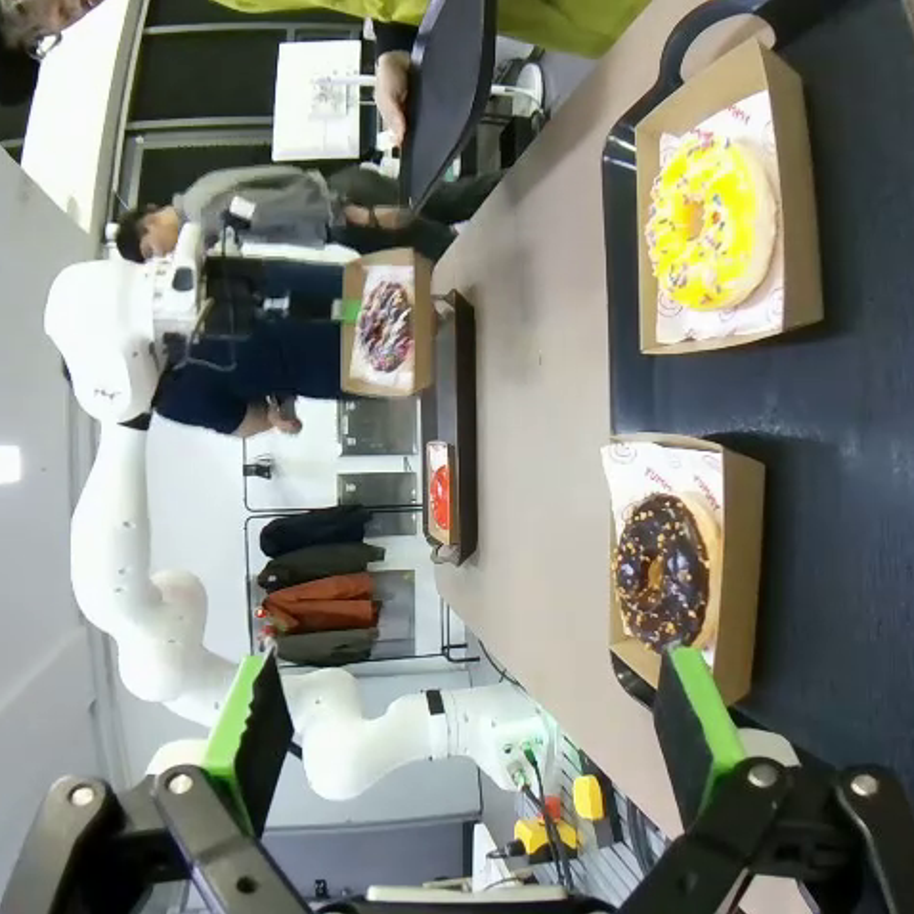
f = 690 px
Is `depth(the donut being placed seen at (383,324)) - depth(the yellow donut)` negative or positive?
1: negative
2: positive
2
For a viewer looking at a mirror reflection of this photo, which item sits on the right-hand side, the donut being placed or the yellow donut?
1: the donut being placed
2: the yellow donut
1
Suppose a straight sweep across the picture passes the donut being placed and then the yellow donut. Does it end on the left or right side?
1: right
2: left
1
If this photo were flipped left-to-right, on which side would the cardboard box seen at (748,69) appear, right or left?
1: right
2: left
2
